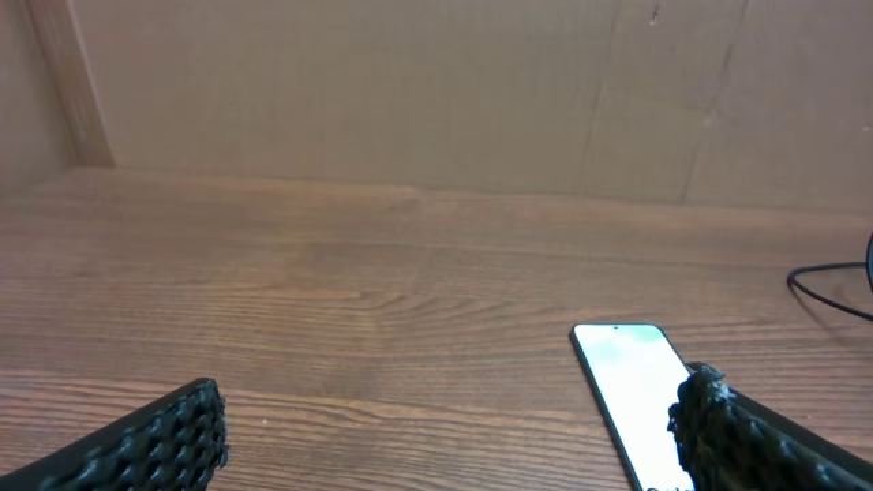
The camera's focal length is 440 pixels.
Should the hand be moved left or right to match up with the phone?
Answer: right
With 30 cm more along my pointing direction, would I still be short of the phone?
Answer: no
